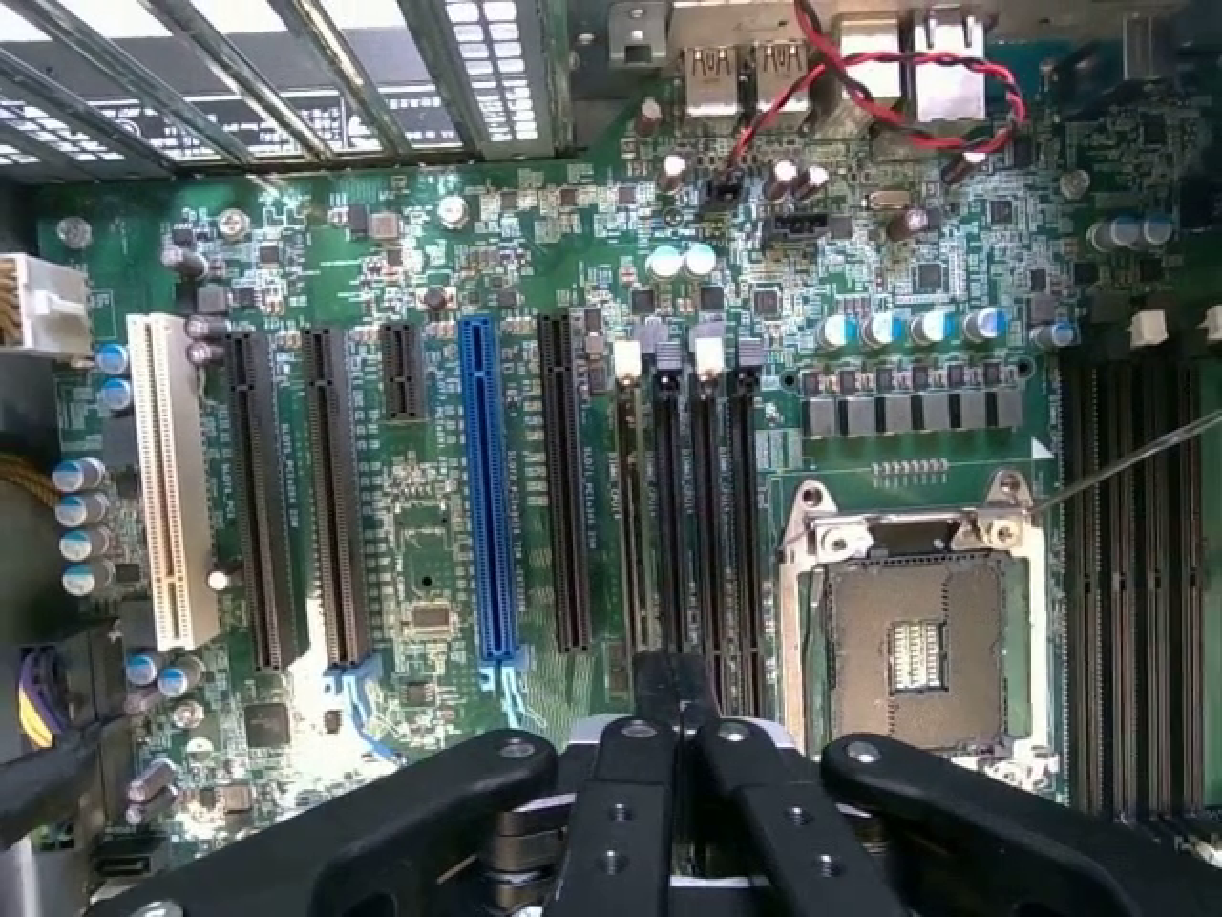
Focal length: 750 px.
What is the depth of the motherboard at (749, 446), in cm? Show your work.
Real size ~ 30.2 cm
Edge pixels: (64, 481), (1174, 425)
Apparent size = sqrt((1174 - 64)**2 + (481 - 425)**2) = 1111 px
Depth = focal length * real size / apparent size = 750 * 30.2 / 1111 = 20.4 cm
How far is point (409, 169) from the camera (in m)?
0.20
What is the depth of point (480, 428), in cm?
19.8
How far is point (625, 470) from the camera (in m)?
0.21
